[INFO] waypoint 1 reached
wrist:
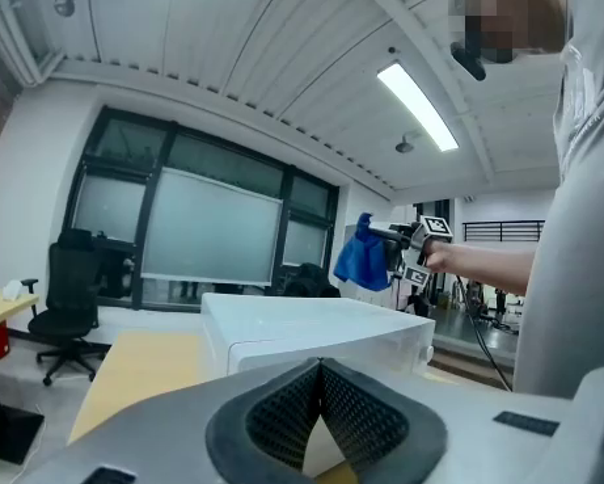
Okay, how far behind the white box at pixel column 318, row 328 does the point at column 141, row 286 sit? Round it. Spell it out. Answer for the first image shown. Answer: one hundred seventy-two centimetres
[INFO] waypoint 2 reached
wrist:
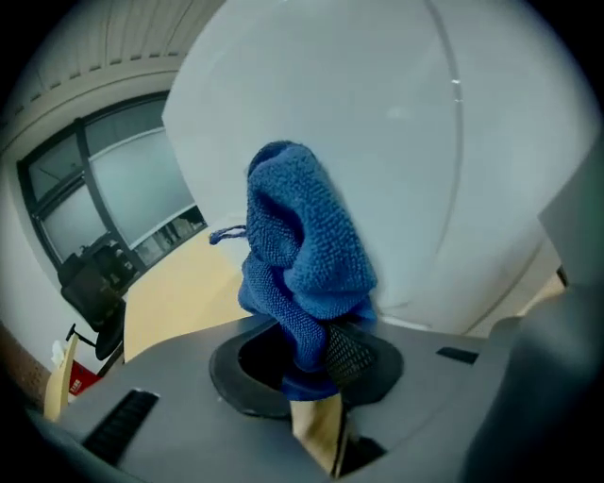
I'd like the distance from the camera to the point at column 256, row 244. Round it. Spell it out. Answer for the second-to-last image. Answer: two hundred eighty-one centimetres
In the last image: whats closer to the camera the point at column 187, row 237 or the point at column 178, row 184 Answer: the point at column 178, row 184
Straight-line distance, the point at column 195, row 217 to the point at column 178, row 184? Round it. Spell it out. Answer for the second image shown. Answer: sixty centimetres
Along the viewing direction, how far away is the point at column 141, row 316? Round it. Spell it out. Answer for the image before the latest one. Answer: one hundred eighty-one centimetres
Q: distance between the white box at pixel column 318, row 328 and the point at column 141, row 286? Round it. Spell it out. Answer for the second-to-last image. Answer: two hundred sixty-one centimetres
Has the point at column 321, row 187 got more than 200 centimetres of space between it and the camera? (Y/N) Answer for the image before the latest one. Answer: Y
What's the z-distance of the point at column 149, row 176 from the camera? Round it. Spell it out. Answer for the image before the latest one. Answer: two hundred one centimetres
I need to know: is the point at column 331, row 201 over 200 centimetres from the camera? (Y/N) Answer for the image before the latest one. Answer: Y
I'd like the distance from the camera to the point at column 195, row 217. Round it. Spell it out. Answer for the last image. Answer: one hundred ninety-nine centimetres
